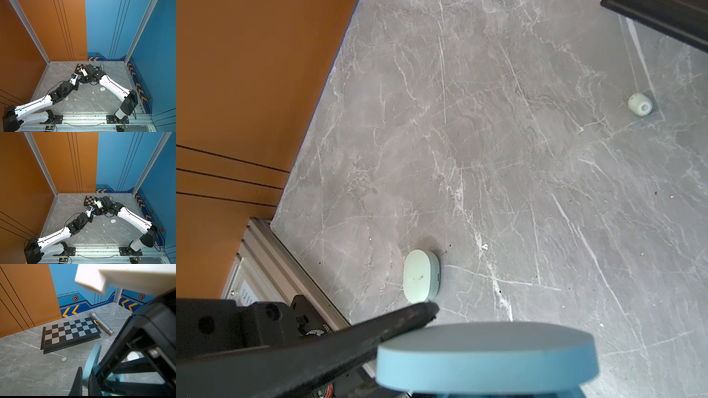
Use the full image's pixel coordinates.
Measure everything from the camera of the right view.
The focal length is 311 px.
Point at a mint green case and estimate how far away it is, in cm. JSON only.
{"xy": [420, 275], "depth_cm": 35.8}
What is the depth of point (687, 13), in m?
0.250
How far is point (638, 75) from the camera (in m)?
0.290
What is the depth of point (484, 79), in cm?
37.4
